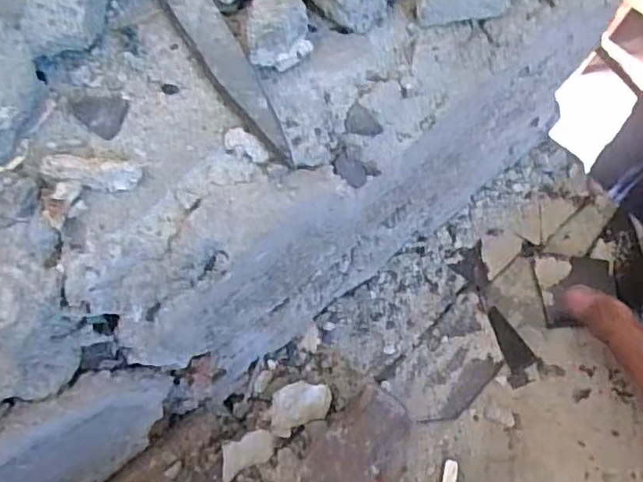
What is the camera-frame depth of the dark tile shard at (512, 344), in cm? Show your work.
Edges: (491, 306), (524, 371)
Real size across the line of sight ≈ 4.7 cm
Size in pixels = sqrt((524 - 491)^2 + (371 - 306)^2) = 73 px
Focal length ≈ 620 px
Distance from the camera = focal length * real size / size in pixels = 620 * 4.7 / 73 = 39.9 cm
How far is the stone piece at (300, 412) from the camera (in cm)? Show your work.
Edges: (270, 421), (330, 390)
Real size across the line of sight ≈ 3.9 cm
Size in pixels = sqrt((330 - 270)^2 + (421 - 390)^2) = 68 px
Distance from the camera = focal length * real size / size in pixels = 620 * 3.9 / 68 = 35.6 cm
